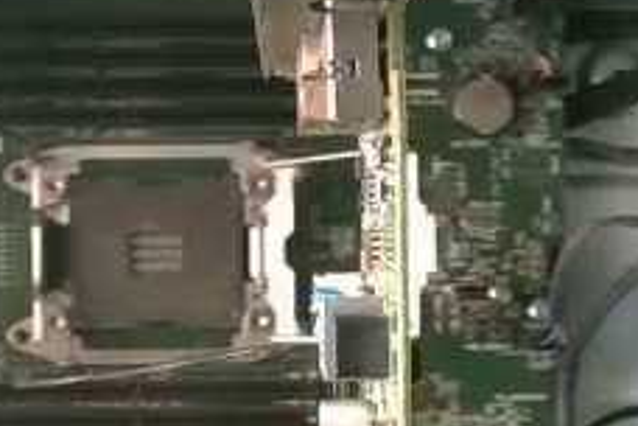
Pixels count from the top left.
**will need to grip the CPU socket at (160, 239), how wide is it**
Looks like 0.086 m.

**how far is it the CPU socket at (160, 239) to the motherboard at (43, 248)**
That's roughly 0.040 m.

